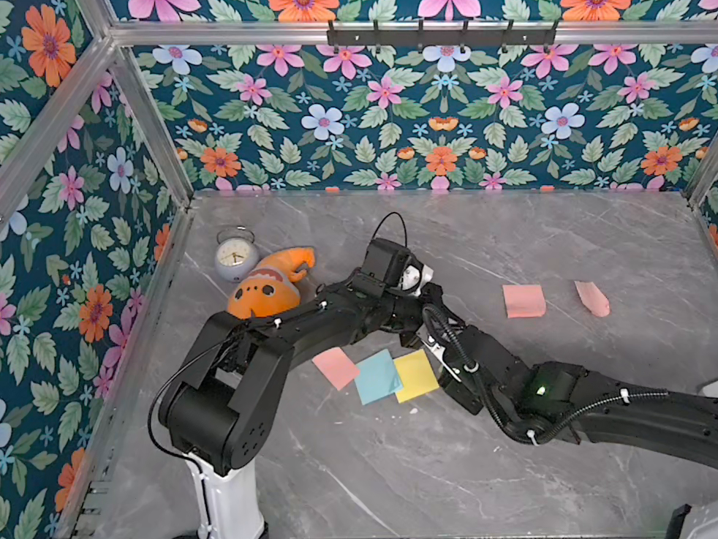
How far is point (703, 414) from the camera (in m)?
0.490
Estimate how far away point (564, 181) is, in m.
1.249
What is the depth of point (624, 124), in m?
1.128
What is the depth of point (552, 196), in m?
1.242
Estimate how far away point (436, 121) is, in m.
1.121
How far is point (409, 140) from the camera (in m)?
1.159
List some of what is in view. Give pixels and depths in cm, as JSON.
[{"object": "small white alarm clock", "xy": [237, 256], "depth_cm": 106.5}]
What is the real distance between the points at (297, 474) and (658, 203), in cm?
93.9
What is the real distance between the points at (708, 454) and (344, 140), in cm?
89.8
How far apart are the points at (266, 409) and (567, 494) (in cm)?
54.2
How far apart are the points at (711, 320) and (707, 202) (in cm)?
34.1
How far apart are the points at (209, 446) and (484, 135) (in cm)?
84.9
